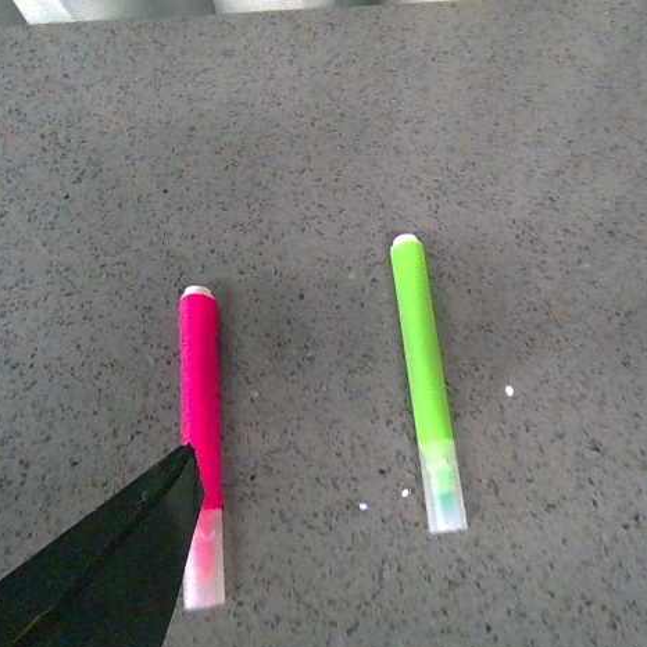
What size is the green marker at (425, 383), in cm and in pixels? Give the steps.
Actual span ≈ 12.9 cm
Endpoints: (402, 235), (449, 531)
Span in the image = √((449 - 402)² + (531 - 235)²) = 300 px
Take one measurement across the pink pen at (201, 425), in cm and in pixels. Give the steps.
Actual span ≈ 13.0 cm
Endpoints: (199, 286), (204, 607)
Span in the image = √((204 - 199)² + (607 - 286)²) = 321 px
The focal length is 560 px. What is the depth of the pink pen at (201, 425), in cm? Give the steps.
Distance from the camera = focal length · actual span / span in the image = 560 · 13.0 / 321 = 22.7 cm
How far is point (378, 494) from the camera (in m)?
0.23
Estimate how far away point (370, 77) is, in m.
0.30
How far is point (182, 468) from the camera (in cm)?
9.2
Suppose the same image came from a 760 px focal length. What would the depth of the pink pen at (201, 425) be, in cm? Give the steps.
Distance from the camera = focal length · actual span / span in the image = 760 · 13.0 / 321 = 30.8 cm
